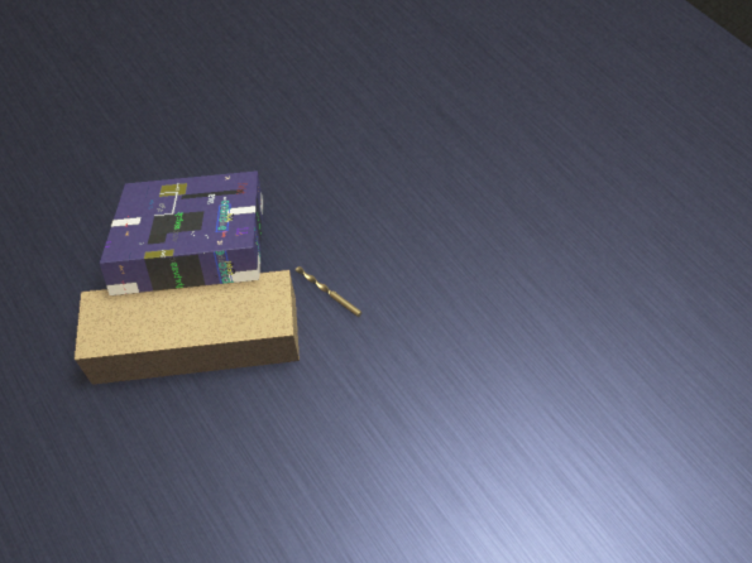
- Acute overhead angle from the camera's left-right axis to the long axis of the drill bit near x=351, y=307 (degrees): 42
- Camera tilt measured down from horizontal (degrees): 56
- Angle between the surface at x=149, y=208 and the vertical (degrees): 69
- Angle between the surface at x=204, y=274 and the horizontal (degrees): 69
